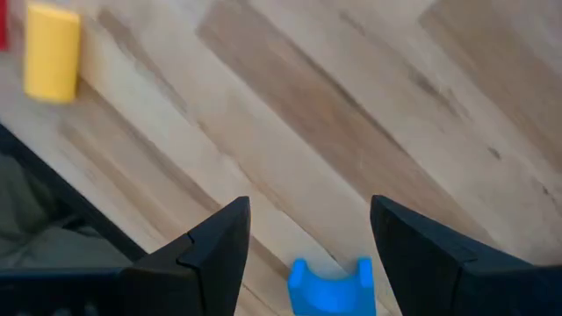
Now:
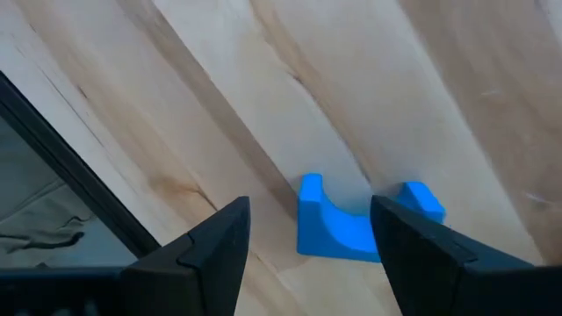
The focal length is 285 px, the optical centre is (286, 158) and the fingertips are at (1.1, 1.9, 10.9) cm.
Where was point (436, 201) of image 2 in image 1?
[371, 277]
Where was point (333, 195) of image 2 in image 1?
[316, 270]
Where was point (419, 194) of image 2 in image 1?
[364, 269]
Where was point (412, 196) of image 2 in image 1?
[360, 270]
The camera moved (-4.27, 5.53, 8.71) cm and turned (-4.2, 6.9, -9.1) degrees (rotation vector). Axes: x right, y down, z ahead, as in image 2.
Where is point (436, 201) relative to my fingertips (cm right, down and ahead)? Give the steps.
Same point in image 1: (371, 277)
Lens distortion: small
Corrected for the turn = (371, 277) rotated by (4.2, -6.9, 9.1) degrees = (316, 259)
Parallax in x = 316 - 436 = -120 px
Pixels from centre = 316 - 286 = 30 px
Depth = (focal length * move right - pixels from centre * move ahead) / parallax = (285 * (-4.27) - 30 * 8.71) / (-120) = (-1216.95 - 261.3) / (-120) = -1478.25 / (-120) = 12.3 cm
Right of the camera = (x - centre x) * depth / focal length = (436 - 286) * 12.3 / 285 = 6.5 cm
Down from the camera = (y - centre y) * depth / focal length = (201 - 158) * 12.3 / 285 = 1.9 cm
Offset = (right, down, depth) - fingertips = (6.5, 1.9, 12.3) - (1.1, 1.9, 10.9) = (5.4, 0.0, 1.4) cm
Between the fingers? no
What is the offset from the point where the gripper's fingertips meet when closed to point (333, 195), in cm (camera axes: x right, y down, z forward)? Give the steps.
Same point in image 1: (316, 270)
Lens distortion: small
Corrected for the turn = (316, 270) rotated by (4.2, -6.9, 9.1) degrees = (265, 247)
Parallax in x = 265 - 333 = -68 px
Pixels from centre = 265 - 286 = -21 px
Depth = (focal length * move right - pixels from centre * move ahead) / parallax = (285 * (-4.27) - (-21) * 8.71) / (-68) = (-1216.95 - (-182.91)) / (-68) = -1034.04 / (-68) = 15.2 cm
Right of the camera = (x - centre x) * depth / focal length = (333 - 286) * 15.2 / 285 = 2.5 cm
Down from the camera = (y - centre y) * depth / focal length = (195 - 158) * 15.2 / 285 = 2.0 cm
Offset = (right, down, depth) - fingertips = (2.5, 2.0, 15.2) - (1.1, 1.9, 10.9) = (1.4, 0.1, 4.3) cm
Between the fingers? no
